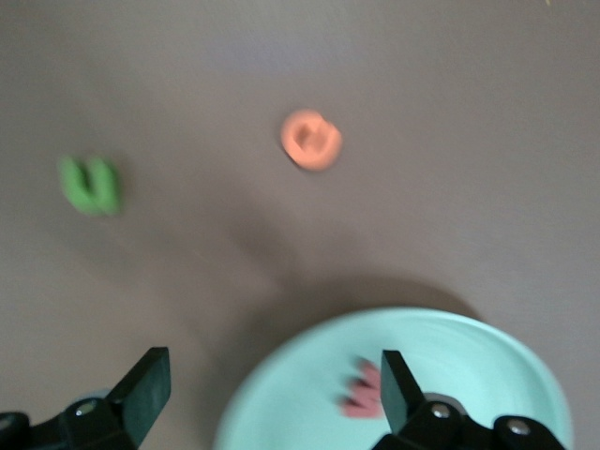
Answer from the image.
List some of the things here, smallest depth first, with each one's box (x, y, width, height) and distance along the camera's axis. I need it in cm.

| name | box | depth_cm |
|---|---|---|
| green toy letter | [58, 157, 63, 59] | 18.4 |
| red toy letter | [341, 362, 41, 56] | 21.5 |
| turquoise plate | [215, 308, 358, 142] | 21.6 |

